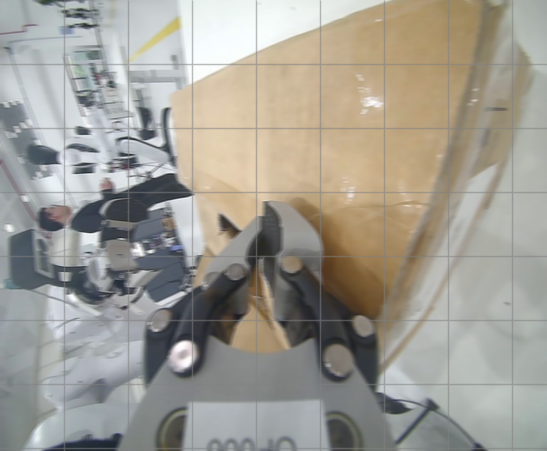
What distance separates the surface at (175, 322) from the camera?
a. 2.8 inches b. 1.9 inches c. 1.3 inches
a. 2.8 inches
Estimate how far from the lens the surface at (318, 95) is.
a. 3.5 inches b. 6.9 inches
a. 3.5 inches
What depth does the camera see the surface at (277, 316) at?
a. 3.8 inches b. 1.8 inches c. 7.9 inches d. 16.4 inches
a. 3.8 inches
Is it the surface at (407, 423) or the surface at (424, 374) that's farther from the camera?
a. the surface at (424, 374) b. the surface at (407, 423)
b. the surface at (407, 423)
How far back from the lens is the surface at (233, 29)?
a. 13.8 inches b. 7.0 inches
a. 13.8 inches
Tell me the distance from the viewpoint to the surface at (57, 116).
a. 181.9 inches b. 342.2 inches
a. 181.9 inches
